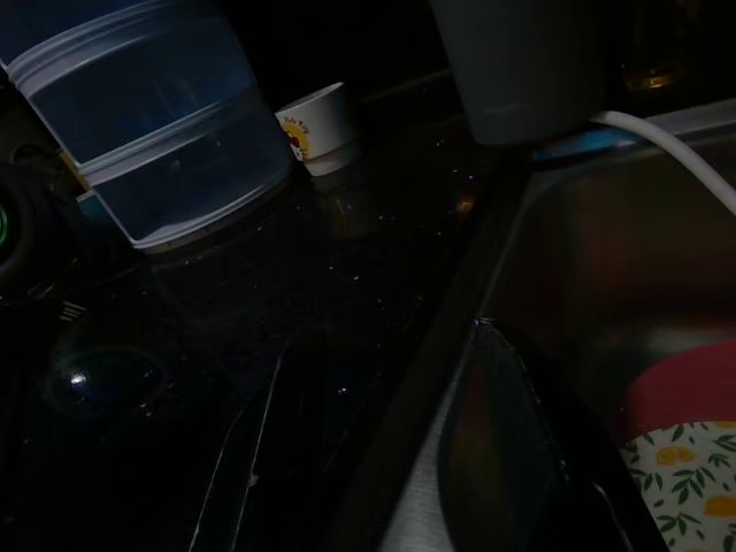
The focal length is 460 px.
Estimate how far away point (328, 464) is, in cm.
17.1
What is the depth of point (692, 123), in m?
0.339
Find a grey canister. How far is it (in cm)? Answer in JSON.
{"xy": [524, 56], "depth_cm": 34.1}
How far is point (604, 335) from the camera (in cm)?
40.9
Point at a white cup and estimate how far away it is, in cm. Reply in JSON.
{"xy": [317, 125], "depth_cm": 51.1}
